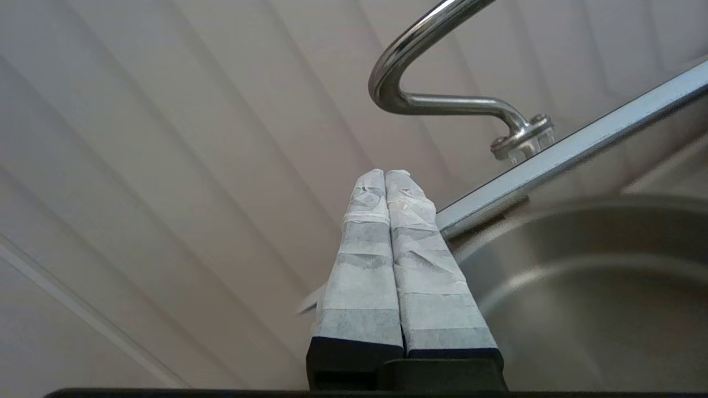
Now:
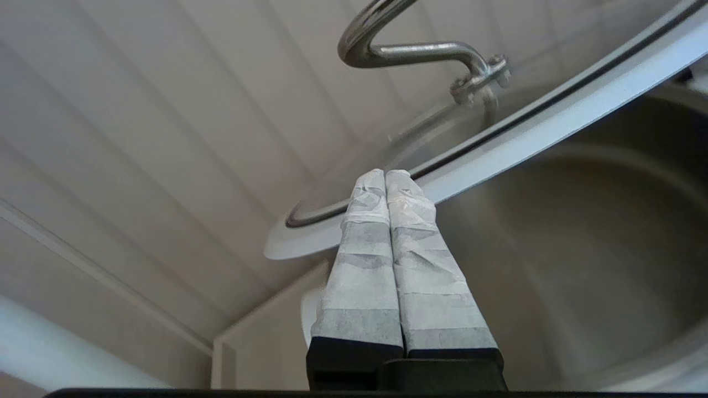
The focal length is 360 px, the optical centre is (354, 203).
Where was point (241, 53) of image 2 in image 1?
[314, 167]
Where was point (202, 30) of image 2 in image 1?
[280, 148]
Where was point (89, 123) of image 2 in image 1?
[168, 232]
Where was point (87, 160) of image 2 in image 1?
[162, 264]
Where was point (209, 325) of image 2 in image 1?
out of view
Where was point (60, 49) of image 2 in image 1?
[152, 169]
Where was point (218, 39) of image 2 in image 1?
[294, 155]
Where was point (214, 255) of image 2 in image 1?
[269, 351]
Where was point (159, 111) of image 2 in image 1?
[232, 220]
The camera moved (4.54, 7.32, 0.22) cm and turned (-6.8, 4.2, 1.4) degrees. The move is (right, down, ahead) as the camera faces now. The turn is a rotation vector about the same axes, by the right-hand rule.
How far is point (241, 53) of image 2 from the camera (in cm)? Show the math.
Same point in image 1: (314, 167)
Lens distortion: small
With the camera's turn undone = (314, 167) rotated by (6.8, -4.2, -1.4) degrees = (285, 124)
Shift in y = 124 - 53 = 71 px
Pixels from centre = 124 - 203 = -79 px
Depth = (focal length * move down - pixels from centre * move ahead) / shift = (360 * 7.32 - (-79) * 0.22) / 71 = (2635.2 - (-17.38)) / 71 = 2652.58 / 71 = 37.4 cm
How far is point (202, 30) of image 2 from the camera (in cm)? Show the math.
Same point in image 1: (280, 148)
Lens distortion: small
With the camera's turn undone = (280, 148) rotated by (6.8, -4.2, -1.4) degrees = (248, 104)
Shift in y = 104 - 30 = 74 px
Pixels from centre = 104 - 203 = -99 px
Depth = (focal length * move down - pixels from centre * move ahead) / shift = (360 * 7.32 - (-99) * 0.22) / 74 = (2635.2 - (-21.78)) / 74 = 2656.98 / 74 = 35.9 cm
